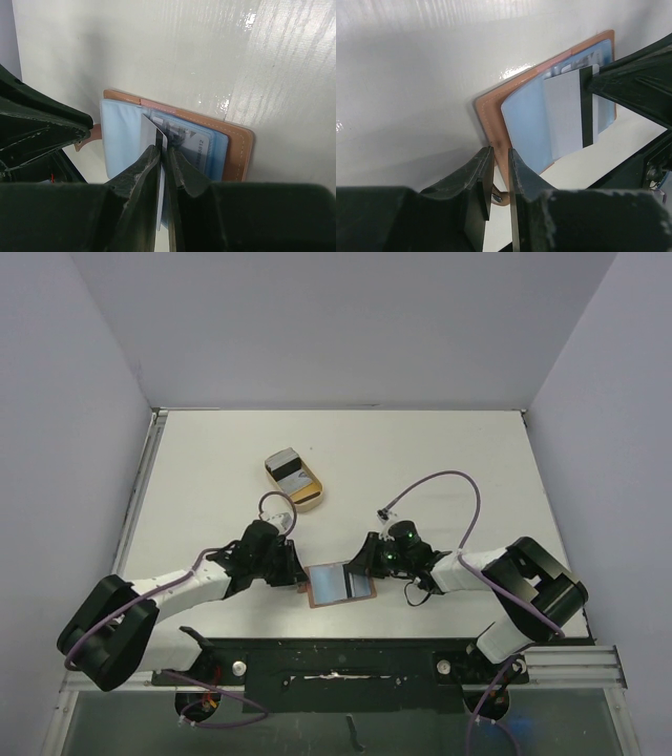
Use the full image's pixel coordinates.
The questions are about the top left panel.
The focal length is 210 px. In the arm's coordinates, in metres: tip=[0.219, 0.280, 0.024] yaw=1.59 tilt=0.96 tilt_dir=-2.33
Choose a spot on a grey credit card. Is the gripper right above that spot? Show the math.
Grey credit card: at (150, 131)
Where the gripper would land: (179, 145)
Gap right in the image ≈ -0.025 m
Gap up in the image ≈ 0.007 m
Image right, in the arm's axes = (cos(yaw), sin(yaw)) = (cos(1.59), sin(1.59)) = (-0.019, 1.000)
Image up, in the arm's axes = (-sin(yaw), cos(yaw)) = (-1.000, -0.019)
Move = gap right · image right + gap up · image up = -0.025 · (-0.019, 1.000) + 0.007 · (-1.000, -0.019) = (-0.007, -0.025) m
New position = tip + move = (0.219, 0.280) + (-0.007, -0.025) = (0.212, 0.255) m
Distance to move = √((-0.007)² + (-0.025)²) = 0.026 m
Lined up (within 0.02 m)? 0.026 ≥ 0.02, so no
